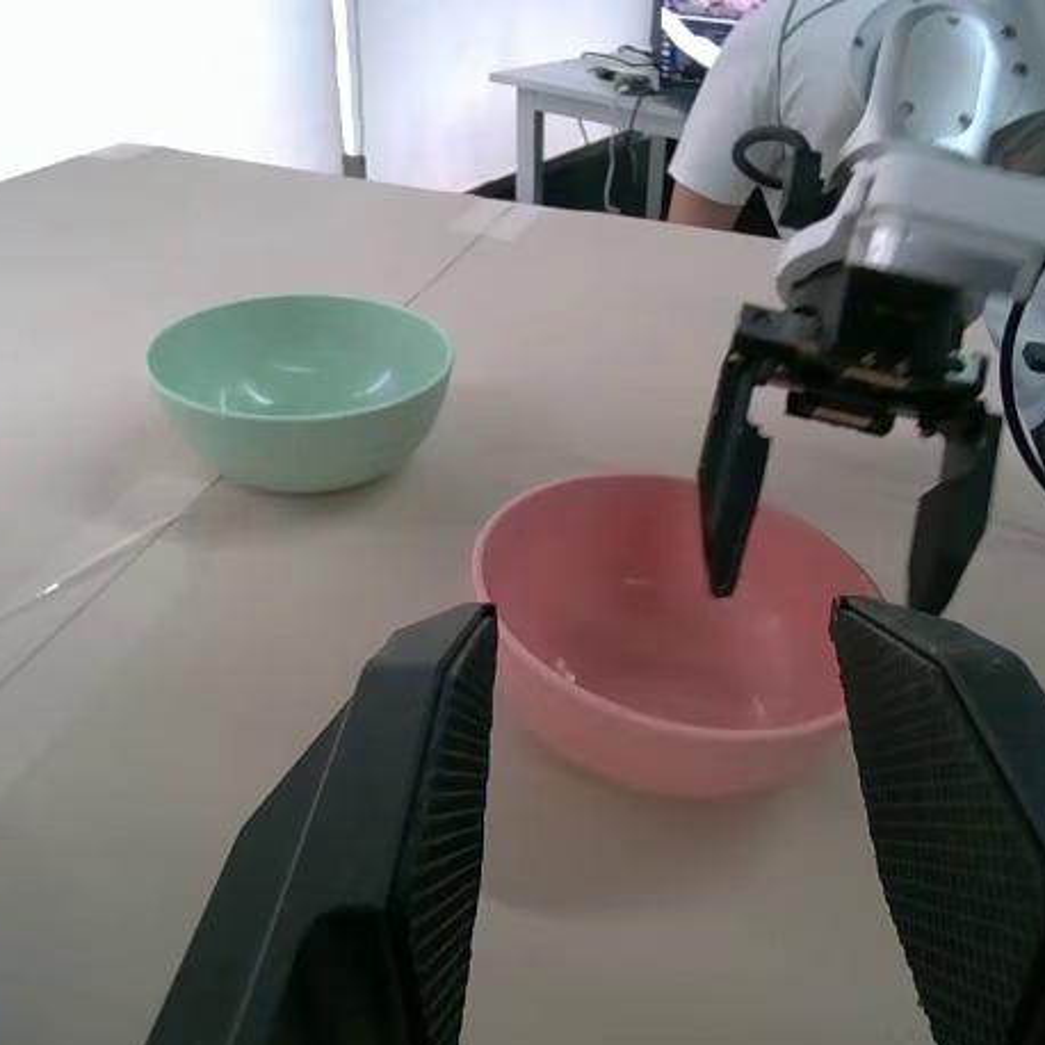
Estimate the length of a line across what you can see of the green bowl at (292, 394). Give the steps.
Actual size ≈ 12.1 cm
Edges: (156, 394), (443, 394)
Size in pixels = 443 - 156 = 287 px
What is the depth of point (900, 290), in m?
0.246
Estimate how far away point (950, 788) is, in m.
0.072
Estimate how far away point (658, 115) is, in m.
1.180
